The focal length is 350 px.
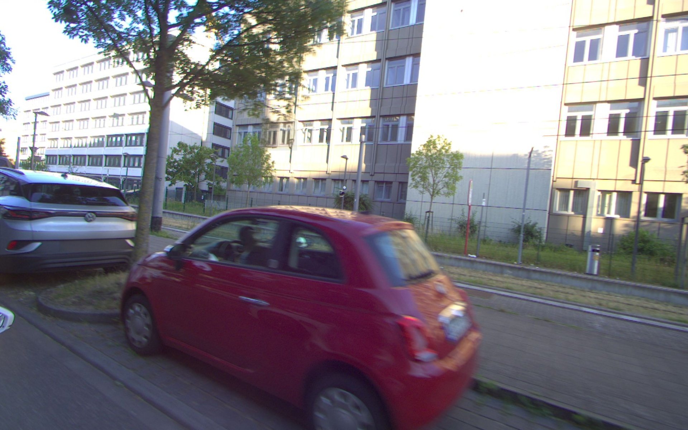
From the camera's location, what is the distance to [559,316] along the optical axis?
604cm

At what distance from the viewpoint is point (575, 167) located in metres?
22.3

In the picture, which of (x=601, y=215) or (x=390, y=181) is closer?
(x=601, y=215)

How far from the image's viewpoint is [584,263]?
15.9 meters

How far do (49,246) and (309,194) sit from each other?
28.6m

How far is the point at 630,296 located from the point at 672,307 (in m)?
1.22

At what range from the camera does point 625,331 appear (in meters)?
5.53

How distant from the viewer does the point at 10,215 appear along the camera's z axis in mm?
4541

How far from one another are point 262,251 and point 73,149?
263 ft

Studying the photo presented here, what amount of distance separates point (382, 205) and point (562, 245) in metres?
13.4

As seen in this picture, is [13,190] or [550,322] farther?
[550,322]

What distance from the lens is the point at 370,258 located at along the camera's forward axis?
2.28 meters

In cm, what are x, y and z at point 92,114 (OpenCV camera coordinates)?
(-4395, -1833, 6133)

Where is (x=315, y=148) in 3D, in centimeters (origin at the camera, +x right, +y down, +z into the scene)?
(-282, -685, 3307)

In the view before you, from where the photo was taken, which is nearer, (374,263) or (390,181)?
(374,263)

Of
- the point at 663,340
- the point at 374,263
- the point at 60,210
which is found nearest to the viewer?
the point at 374,263

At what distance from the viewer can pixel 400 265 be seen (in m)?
2.46

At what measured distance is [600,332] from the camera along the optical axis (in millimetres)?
5314

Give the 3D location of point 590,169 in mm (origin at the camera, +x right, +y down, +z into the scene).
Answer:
(15122, -3266, 21821)

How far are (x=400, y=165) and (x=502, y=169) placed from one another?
850 centimetres

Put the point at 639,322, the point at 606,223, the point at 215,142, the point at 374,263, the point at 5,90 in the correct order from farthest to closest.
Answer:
the point at 215,142
the point at 606,223
the point at 5,90
the point at 639,322
the point at 374,263

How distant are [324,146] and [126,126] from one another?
40788 millimetres

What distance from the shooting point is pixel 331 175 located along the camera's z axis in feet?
105
